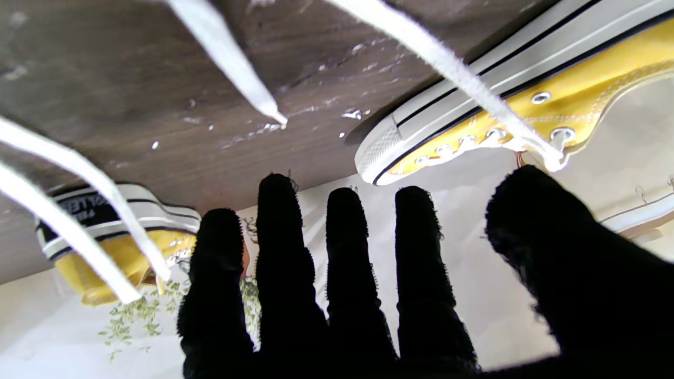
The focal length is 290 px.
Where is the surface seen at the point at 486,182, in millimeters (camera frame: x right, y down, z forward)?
(322, -24, 608)

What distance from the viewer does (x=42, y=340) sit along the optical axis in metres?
0.366

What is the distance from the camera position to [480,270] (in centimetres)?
55.8

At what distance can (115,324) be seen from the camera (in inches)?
15.55

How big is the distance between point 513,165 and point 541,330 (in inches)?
13.42

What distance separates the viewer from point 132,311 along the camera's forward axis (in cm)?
40.5

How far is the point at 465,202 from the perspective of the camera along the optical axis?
58.5 cm

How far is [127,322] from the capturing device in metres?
0.401

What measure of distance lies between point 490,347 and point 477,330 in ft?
0.127

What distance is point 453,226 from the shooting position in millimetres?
567

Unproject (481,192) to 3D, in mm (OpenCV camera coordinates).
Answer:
(308, -4, 601)

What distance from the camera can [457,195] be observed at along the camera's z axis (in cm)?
58.4

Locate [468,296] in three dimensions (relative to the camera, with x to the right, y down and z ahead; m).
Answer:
(0.252, 0.192, 0.540)

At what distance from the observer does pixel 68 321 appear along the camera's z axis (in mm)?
377

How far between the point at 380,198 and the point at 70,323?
0.496 meters
